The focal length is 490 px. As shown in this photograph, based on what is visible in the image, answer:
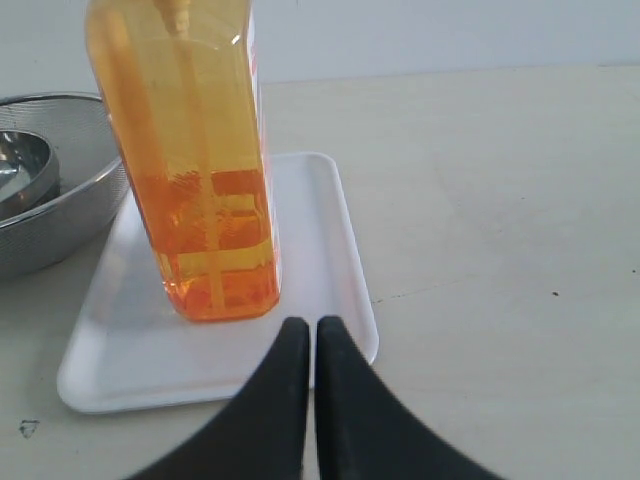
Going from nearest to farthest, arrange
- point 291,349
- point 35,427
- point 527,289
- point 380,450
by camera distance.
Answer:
1. point 380,450
2. point 291,349
3. point 35,427
4. point 527,289

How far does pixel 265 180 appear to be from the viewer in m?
0.287

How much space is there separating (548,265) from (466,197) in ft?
0.324

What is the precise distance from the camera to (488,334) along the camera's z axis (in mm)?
316

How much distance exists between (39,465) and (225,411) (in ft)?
0.832

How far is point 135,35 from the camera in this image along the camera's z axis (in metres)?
0.227

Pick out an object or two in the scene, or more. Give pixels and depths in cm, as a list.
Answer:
- orange soap bottle [199,180]: 26.9 cm
- white tray [335,251]: 38.7 cm

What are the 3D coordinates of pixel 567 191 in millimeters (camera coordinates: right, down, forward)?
(219, -24, 437)

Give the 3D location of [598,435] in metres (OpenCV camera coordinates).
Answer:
(0.147, 0.114, 0.260)

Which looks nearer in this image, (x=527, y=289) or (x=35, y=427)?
(x=35, y=427)

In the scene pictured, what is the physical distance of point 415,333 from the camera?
319 mm

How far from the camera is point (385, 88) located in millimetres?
642

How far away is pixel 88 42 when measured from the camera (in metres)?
0.231

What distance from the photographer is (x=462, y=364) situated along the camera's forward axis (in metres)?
0.299

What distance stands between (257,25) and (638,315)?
51.5 centimetres

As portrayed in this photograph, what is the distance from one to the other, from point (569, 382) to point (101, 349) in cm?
28.8

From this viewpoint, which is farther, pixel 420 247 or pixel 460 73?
pixel 460 73

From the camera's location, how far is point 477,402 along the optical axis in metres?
0.278
